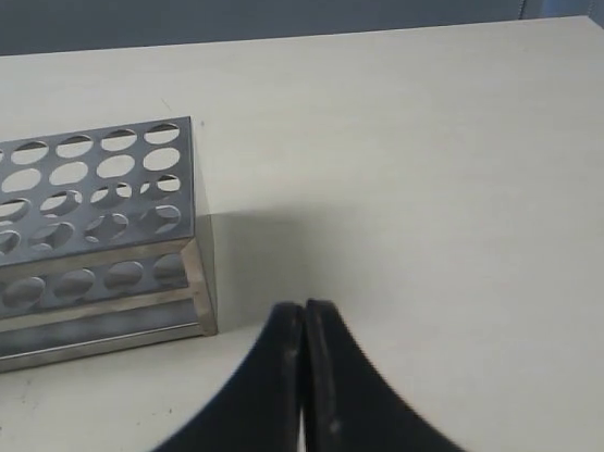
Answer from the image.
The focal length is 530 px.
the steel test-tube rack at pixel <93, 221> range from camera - 0.271 metres.
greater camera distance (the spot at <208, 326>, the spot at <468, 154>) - The spot at <468, 154>.
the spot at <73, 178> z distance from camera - 0.301 metres.
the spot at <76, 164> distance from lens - 0.307 metres.
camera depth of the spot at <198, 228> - 0.283 metres.
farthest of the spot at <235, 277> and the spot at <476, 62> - The spot at <476, 62>.
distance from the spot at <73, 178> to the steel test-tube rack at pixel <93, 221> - 0.044 metres.
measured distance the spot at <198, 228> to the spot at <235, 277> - 0.081 metres.
